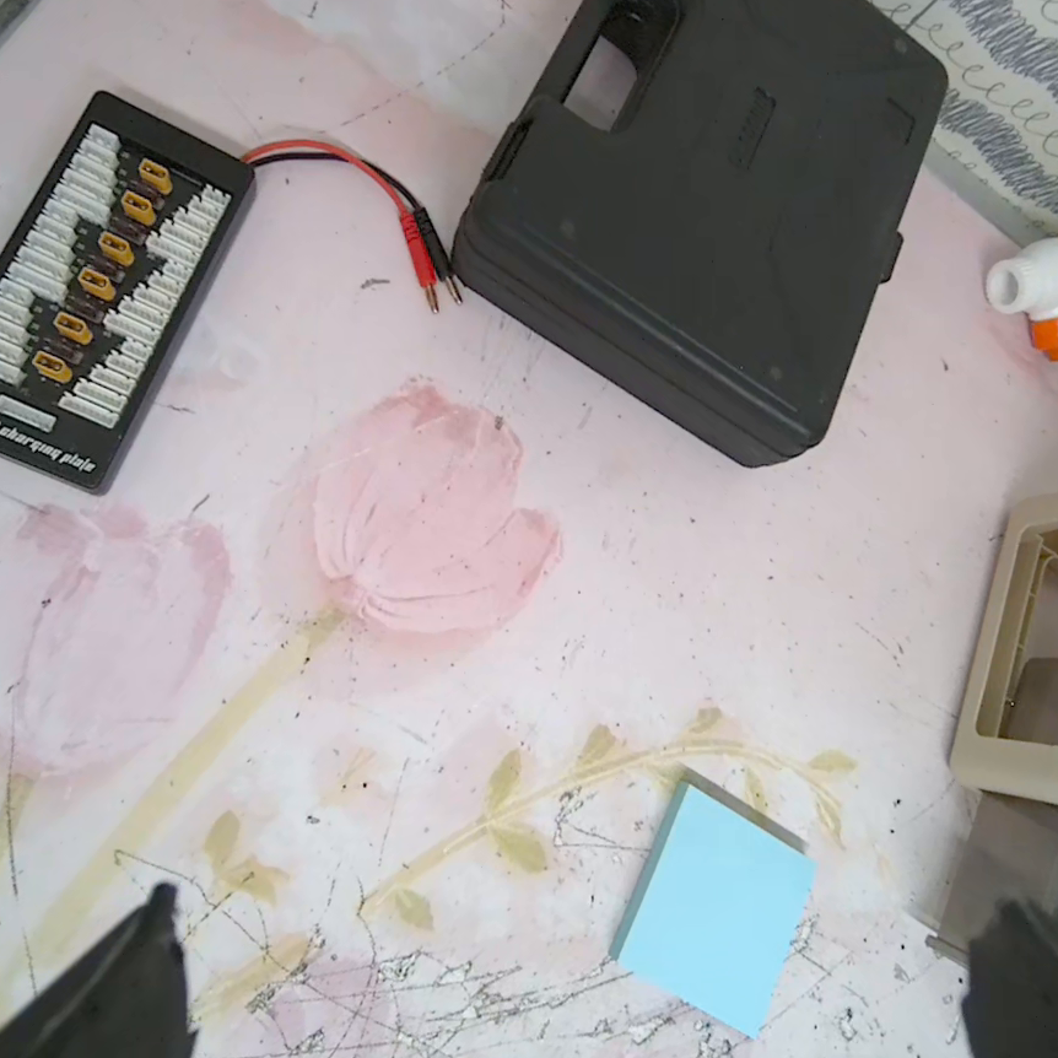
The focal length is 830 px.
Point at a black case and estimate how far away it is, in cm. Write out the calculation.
Pixel: (691, 238)
Endpoints: (547, 65), (893, 259)
Apparent span = √((893 − 547)² + (259 − 65)²) = 397 px
Physical span ≈ 18.7 cm
Distance = focal length × physical span ÷ apparent span = 830 × 18.7 ÷ 397 = 39.1 cm
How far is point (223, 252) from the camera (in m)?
0.352
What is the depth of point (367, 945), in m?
0.332
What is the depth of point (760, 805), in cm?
40.0
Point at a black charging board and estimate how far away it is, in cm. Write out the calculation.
Pixel: (46, 376)
Endpoints: (5, 456), (172, 125)
Apparent span = √((172 − 5)² + (456 − 125)²) = 371 px
Physical span ≈ 14.2 cm
Distance = focal length × physical span ÷ apparent span = 830 × 14.2 ÷ 371 = 31.8 cm
